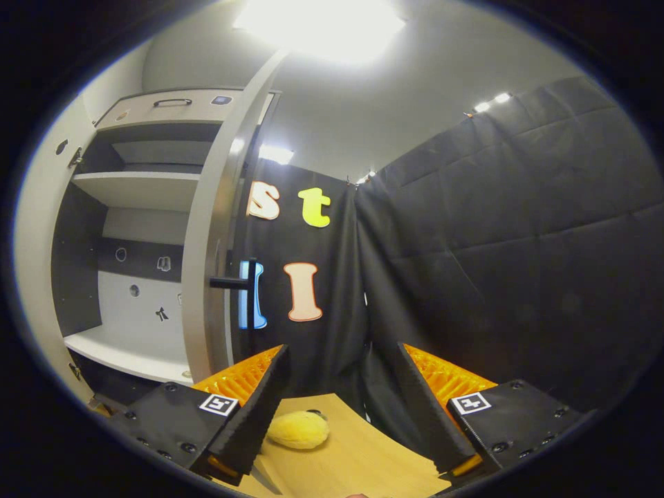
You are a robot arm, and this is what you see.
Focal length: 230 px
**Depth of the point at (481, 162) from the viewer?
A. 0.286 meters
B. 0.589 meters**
B

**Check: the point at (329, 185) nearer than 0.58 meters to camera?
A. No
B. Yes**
A

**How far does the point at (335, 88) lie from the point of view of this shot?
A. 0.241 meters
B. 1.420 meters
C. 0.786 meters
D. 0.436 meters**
B

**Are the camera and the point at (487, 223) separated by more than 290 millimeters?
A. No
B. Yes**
B

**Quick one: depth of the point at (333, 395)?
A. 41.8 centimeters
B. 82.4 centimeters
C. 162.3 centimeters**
B

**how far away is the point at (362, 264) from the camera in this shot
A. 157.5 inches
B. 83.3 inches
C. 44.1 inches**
C

